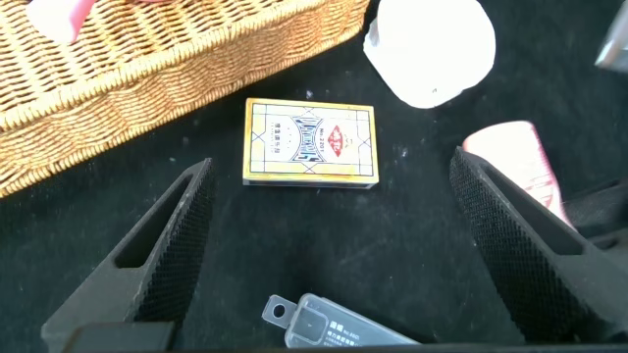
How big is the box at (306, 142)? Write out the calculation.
Real span ≈ 9.4 cm
Edge pixels: (245, 141), (375, 145)
Span in the image = sqrt((375 - 245)^2 + (145 - 141)^2) = 130 px
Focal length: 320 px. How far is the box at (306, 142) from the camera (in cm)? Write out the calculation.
Distance from the camera = focal length * real span / span in the image = 320 * 9.4 / 130 = 23.1 cm
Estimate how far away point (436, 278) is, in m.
0.229
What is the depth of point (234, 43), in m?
0.200
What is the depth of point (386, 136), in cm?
25.6
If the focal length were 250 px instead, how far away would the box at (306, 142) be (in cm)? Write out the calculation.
Distance from the camera = focal length * real span / span in the image = 250 * 9.4 / 130 = 18.1 cm
